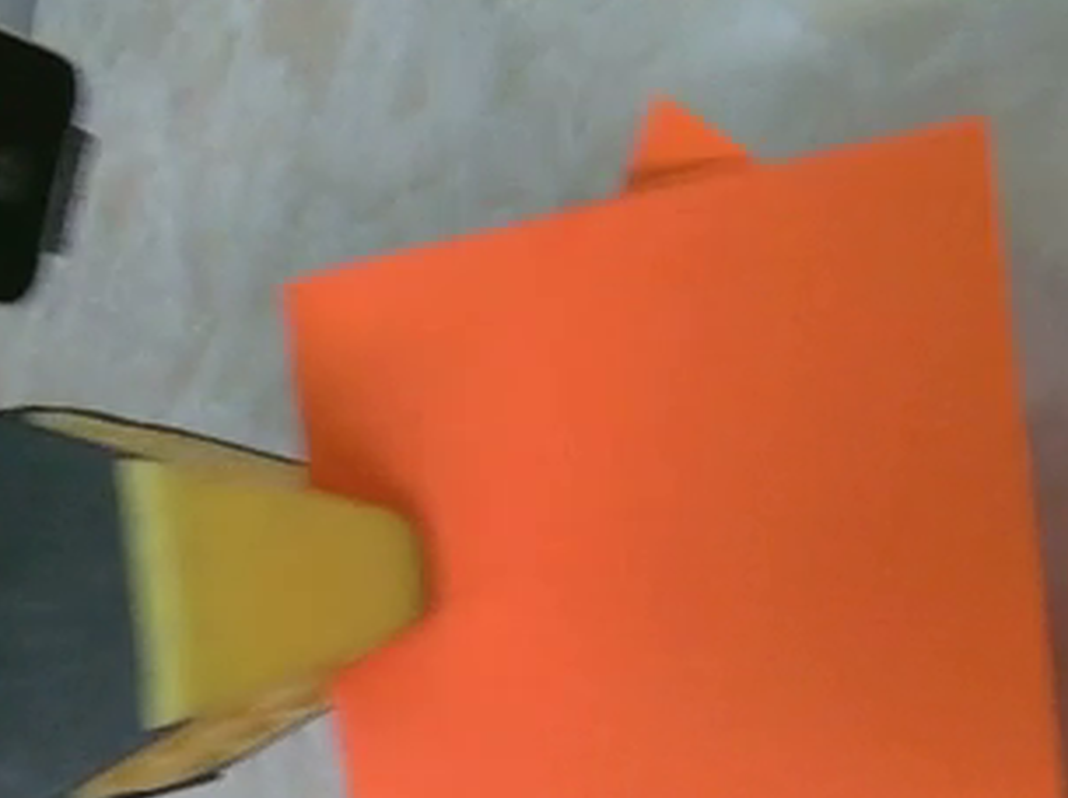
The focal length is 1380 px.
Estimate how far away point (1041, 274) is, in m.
0.20
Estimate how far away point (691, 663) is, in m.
0.16
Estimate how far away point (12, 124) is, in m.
0.20
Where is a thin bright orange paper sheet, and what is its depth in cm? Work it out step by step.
Position in the image: (709, 785)
Edge pixels: (351, 789), (1056, 734)
Apparent span = √((1056 − 351)² + (789 − 734)²) = 707 px
True span ≈ 8.3 cm
Distance = focal length × true span ÷ apparent span = 1380 × 8.3 ÷ 707 = 16.2 cm
